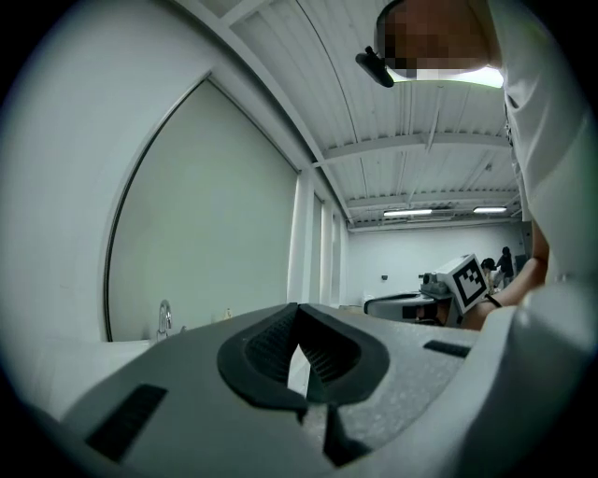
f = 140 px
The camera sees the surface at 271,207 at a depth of 1.42 m.
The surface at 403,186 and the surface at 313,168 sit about 2.07 m from each other.
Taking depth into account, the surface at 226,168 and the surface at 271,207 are 0.60 m apart.
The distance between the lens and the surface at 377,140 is 1.54 m.
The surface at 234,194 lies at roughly 1.00 m from the camera.
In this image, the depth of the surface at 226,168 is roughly 0.93 m.
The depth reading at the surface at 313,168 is 2.02 m.
